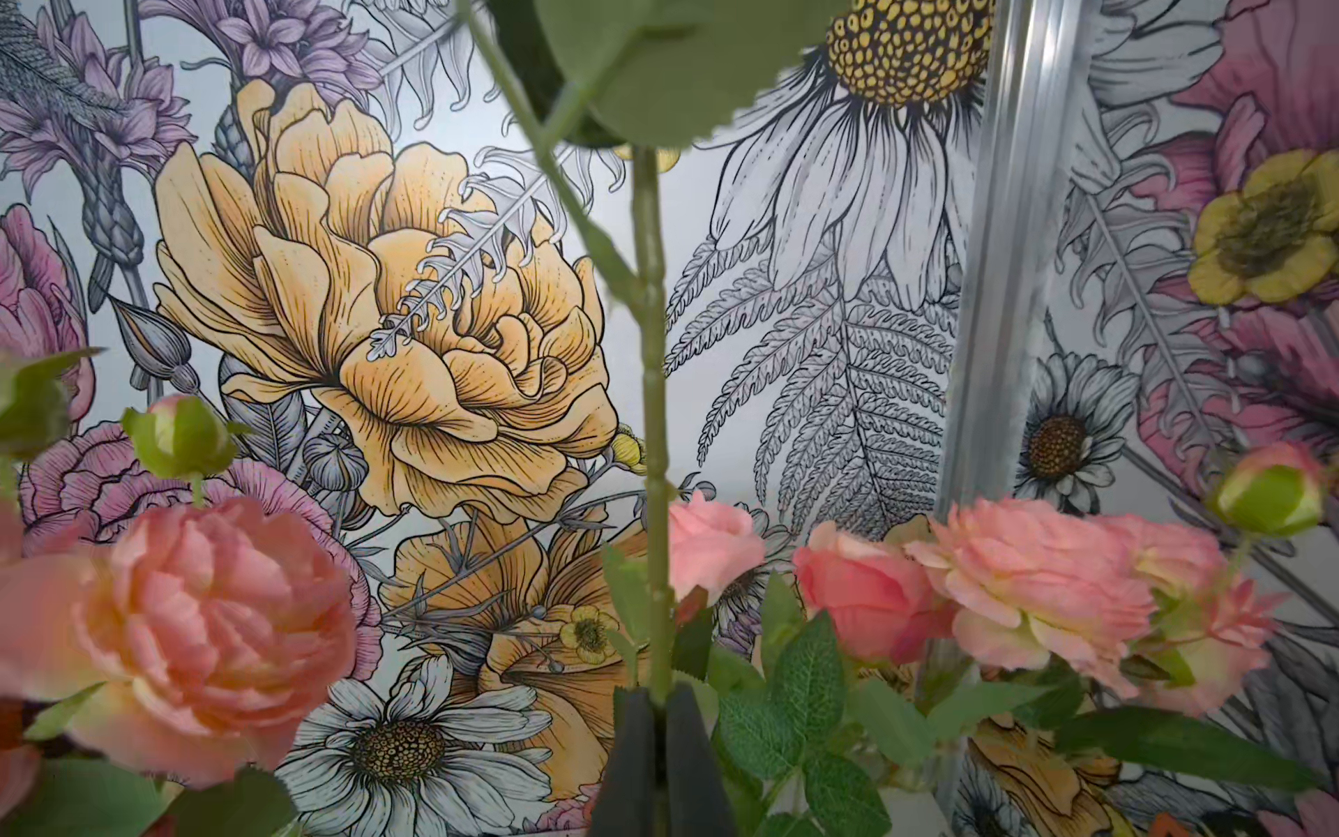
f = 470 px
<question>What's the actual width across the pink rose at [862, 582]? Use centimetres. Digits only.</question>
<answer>4.2</answer>
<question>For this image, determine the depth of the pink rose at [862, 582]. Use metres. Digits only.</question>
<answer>0.205</answer>
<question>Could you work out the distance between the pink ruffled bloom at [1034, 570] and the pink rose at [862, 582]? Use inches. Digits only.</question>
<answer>2.4</answer>
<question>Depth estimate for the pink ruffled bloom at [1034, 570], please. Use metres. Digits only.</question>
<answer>0.165</answer>
